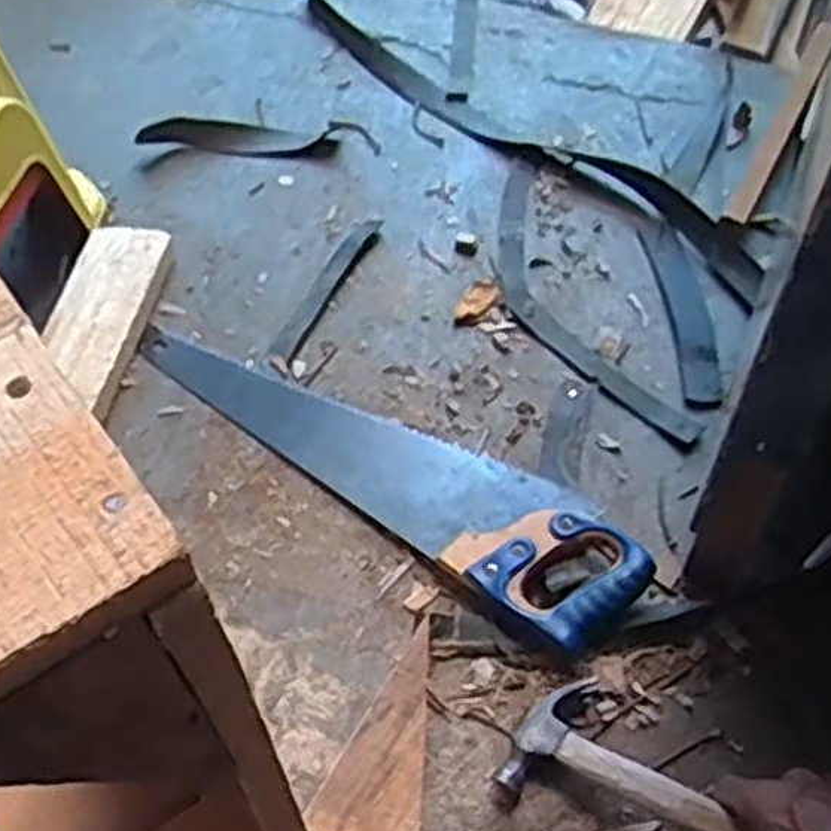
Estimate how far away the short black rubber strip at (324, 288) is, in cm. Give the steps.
Edges: (373, 220), (272, 367)
Actual size ≈ 16.3 cm
Size in the image = √((373 − 272)² + (367 − 220)²) = 178 px
Focal length ≈ 1040 px
Distance from the camera = focal length × actual size / size in the image = 1040 × 16.3 / 178 = 95.2 cm
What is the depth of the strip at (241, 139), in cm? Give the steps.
Edges: (134, 137), (378, 143)
Actual size ≈ 24.7 cm
Size in the image = √((378 − 134)² + (143 − 137)²) = 244 px
Distance from the camera = focal length × actual size / size in the image = 1040 × 24.7 / 244 = 105.3 cm
